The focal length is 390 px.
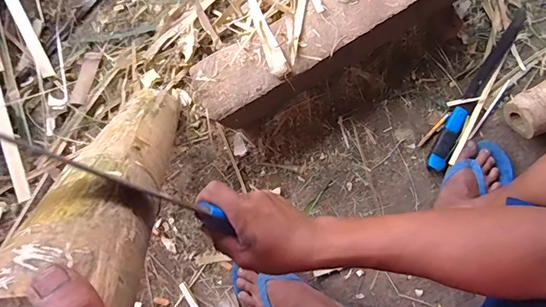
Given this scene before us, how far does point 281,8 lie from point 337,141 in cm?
29.5

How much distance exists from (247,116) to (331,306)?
378 millimetres

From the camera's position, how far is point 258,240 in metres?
0.383

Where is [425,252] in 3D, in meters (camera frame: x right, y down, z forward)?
(0.144, 0.093, 0.361)

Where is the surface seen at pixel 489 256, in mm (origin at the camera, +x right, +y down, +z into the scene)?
(192, 91, 335)

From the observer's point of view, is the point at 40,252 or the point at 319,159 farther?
the point at 319,159

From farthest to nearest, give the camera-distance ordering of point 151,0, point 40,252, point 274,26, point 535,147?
1. point 151,0
2. point 535,147
3. point 274,26
4. point 40,252

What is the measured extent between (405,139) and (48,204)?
0.621 metres

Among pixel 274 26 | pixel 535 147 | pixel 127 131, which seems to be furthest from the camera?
pixel 535 147

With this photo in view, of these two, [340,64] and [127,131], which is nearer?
[127,131]

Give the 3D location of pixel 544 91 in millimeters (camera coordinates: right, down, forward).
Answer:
(506, -115, 678)

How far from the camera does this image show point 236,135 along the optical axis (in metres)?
0.795

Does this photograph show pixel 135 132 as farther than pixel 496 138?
No

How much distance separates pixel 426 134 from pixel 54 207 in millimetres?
648

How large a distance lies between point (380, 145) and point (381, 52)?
18.8 cm

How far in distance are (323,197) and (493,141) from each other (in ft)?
1.187

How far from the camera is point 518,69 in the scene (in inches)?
29.51

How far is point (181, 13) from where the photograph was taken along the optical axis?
2.740 feet

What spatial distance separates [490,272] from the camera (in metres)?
0.337

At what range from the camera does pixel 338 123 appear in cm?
77.2

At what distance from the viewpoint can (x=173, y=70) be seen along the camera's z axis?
2.696 ft

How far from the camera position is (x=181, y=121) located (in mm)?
817

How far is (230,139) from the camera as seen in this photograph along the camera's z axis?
0.797m
